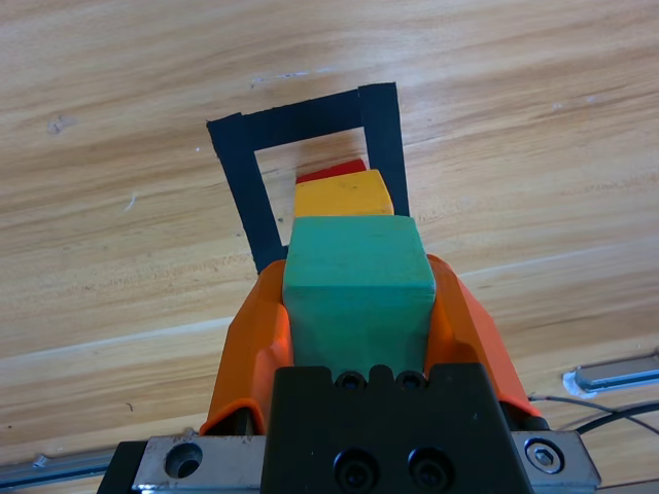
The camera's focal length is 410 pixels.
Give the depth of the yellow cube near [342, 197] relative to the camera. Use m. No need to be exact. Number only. 0.17
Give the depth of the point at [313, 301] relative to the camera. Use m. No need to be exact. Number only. 0.11
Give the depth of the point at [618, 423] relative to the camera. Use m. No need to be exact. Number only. 0.37
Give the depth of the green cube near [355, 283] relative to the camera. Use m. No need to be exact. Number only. 0.10
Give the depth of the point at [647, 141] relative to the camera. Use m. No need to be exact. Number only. 0.23
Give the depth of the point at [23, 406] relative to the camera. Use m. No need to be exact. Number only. 0.32
